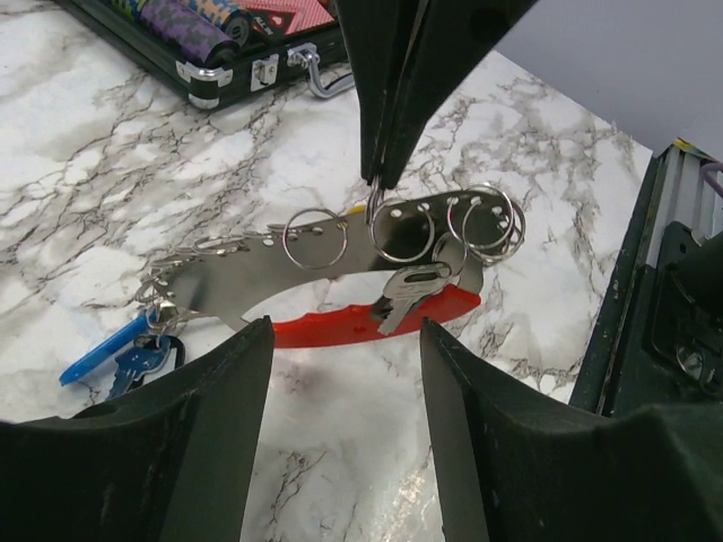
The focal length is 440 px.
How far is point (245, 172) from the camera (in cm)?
31.3
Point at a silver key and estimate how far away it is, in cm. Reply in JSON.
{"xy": [407, 288], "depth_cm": 17.6}
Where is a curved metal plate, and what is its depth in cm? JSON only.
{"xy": [237, 271], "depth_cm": 17.8}
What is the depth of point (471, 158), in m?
0.414
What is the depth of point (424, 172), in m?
0.379
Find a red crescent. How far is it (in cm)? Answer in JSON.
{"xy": [374, 323], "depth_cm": 20.5}
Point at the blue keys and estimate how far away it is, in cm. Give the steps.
Pixel: (106, 352)
Edges: (60, 383), (155, 314)
Apparent span = √((155 − 60)² + (383 − 314)²) = 117 px
Real span ≈ 5.0 cm
Depth = focal length × real span ÷ apparent span = 440 × 5.0 ÷ 117 = 18.8 cm
